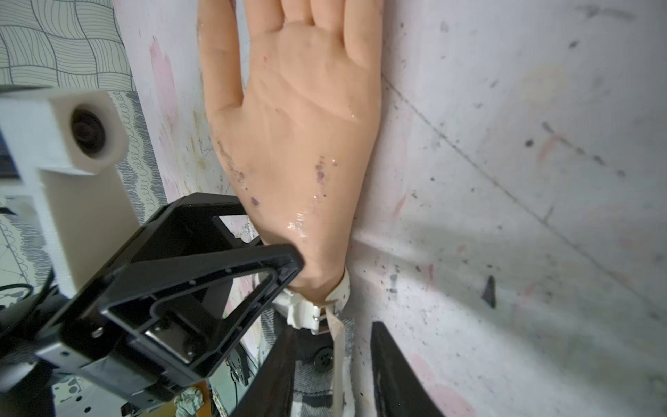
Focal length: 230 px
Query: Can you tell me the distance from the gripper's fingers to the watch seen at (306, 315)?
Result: approximately 37 mm
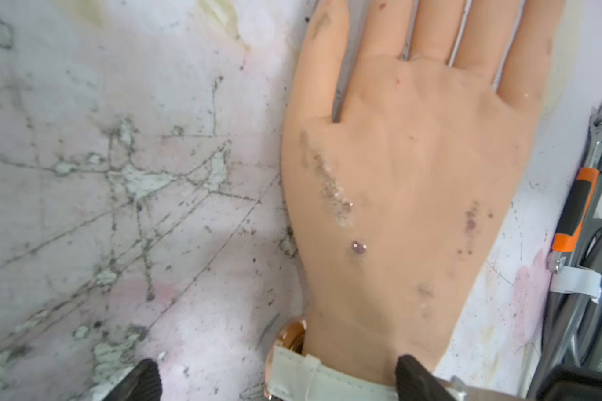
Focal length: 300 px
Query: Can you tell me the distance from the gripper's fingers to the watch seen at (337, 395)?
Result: approximately 23 mm
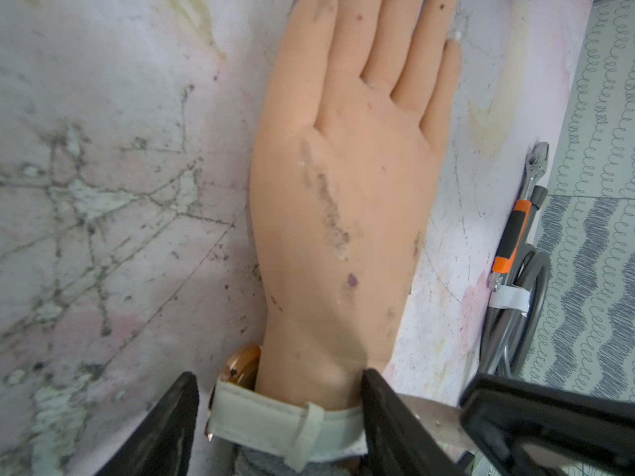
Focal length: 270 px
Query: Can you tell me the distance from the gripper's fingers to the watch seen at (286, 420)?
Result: approximately 14 mm
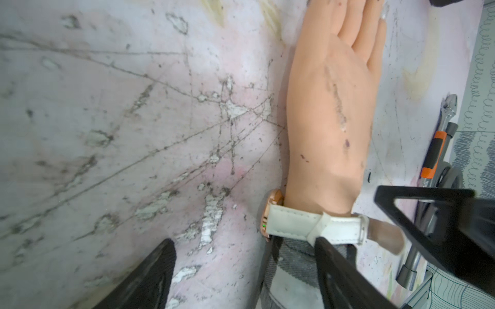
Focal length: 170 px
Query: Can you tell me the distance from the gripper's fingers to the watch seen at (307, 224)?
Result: approximately 42 mm
